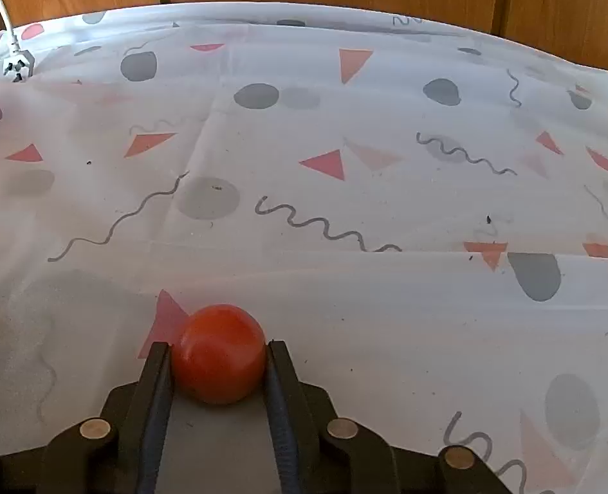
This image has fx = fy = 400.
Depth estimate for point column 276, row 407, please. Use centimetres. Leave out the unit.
9.4
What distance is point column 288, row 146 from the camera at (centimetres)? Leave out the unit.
21.4
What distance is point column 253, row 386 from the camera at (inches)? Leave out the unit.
4.3
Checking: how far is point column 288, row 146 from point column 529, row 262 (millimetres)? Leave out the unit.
140
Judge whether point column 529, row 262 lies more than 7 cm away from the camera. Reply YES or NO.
YES
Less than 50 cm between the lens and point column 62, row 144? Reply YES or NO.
YES
